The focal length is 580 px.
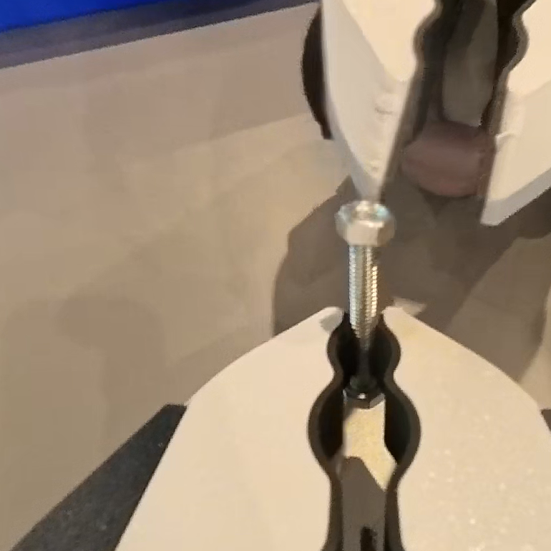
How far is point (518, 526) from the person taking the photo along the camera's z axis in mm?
67

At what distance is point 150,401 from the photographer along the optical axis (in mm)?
186

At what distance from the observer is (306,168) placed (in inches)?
10.17

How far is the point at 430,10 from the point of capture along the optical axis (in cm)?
12.6

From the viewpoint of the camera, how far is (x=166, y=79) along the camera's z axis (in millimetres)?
305

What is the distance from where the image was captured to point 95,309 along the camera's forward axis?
21.2 cm

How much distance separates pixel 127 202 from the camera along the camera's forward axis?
9.77 inches
